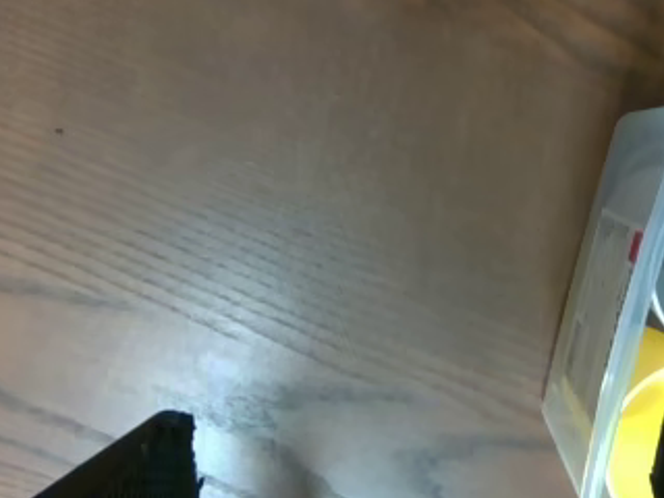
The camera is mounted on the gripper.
Input: What's the depth of the surface at 422,61 in this frame in millimeters? Return JSON.
Output: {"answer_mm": 308}
Input: Tell me if the surface at 517,225 is nearer to the camera than 500mm. Return JSON.
Output: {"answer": true}
Input: I want to know how far the surface at 227,106 is from the camera. Use millimeters. Return JSON.
Output: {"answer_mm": 314}
